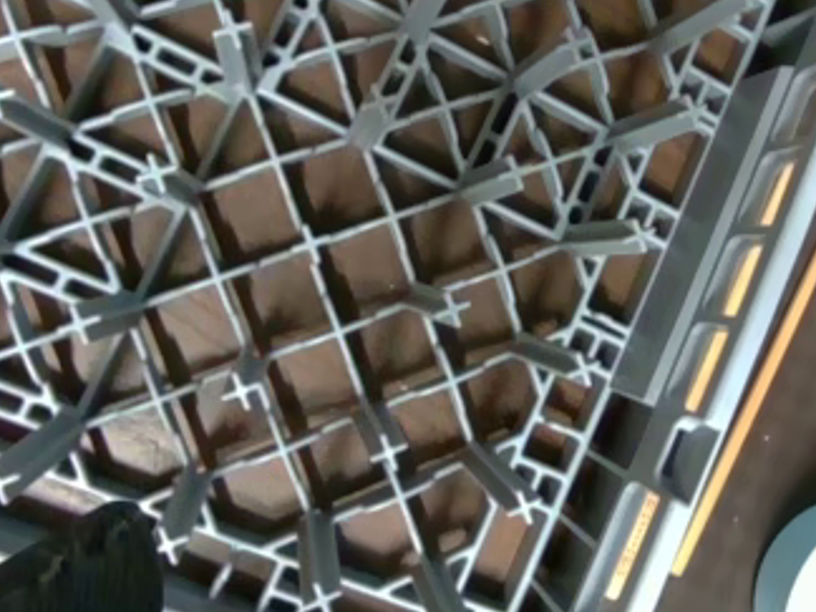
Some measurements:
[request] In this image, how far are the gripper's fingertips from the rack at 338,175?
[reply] roughly 28.4 centimeters
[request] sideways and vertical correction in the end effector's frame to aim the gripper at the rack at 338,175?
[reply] left: 7.8 centimeters, then down: 5.6 centimeters
